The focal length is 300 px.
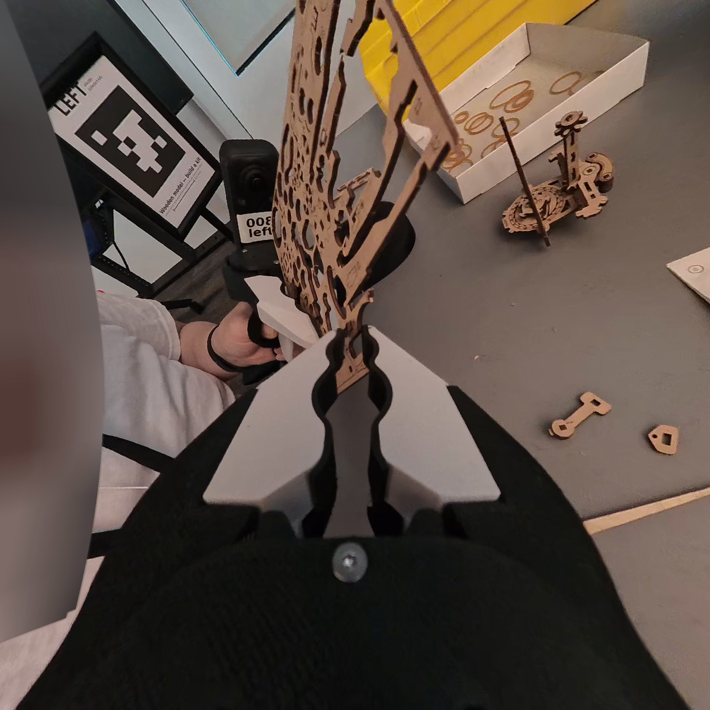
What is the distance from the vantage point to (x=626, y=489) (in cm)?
15.7

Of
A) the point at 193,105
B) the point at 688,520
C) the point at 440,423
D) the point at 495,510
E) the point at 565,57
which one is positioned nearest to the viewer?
the point at 495,510

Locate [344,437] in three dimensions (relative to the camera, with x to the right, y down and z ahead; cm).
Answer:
(-0.9, 7.4, 26.8)

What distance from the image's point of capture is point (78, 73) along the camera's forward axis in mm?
571

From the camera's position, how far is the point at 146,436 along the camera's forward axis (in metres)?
0.27

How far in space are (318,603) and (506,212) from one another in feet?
1.02

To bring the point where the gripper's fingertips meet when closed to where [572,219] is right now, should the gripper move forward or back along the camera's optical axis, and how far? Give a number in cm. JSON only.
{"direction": "forward", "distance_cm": 9.1}

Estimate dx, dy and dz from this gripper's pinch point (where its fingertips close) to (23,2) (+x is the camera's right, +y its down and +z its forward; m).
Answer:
(-0.946, -0.996, 0.698)

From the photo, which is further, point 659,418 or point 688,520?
point 659,418

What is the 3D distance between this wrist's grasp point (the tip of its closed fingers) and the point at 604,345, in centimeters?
16.7

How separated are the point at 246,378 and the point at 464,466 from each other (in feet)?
1.71

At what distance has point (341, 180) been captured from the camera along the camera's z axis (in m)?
0.51

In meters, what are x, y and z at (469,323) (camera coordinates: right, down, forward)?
(0.097, -0.027, 0.252)

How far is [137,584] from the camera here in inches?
2.00

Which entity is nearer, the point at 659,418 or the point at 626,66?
the point at 659,418

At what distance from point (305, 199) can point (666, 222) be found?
245 mm

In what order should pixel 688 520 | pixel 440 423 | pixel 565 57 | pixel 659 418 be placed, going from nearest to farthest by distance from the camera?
pixel 440 423
pixel 688 520
pixel 659 418
pixel 565 57

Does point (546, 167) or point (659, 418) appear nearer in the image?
point (659, 418)

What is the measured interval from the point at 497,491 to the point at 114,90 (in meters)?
0.95

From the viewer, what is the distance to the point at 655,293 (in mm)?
190

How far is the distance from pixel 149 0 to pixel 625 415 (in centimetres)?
306.1

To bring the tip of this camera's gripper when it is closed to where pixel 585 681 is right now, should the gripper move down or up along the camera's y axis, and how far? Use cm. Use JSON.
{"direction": "down", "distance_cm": 5.5}

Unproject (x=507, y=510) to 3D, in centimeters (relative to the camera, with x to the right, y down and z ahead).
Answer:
(3.2, 3.2, 6.2)

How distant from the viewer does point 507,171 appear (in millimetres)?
299

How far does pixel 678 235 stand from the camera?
0.20 meters

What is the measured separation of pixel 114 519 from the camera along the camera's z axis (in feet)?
0.71

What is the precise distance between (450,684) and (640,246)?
0.28 m
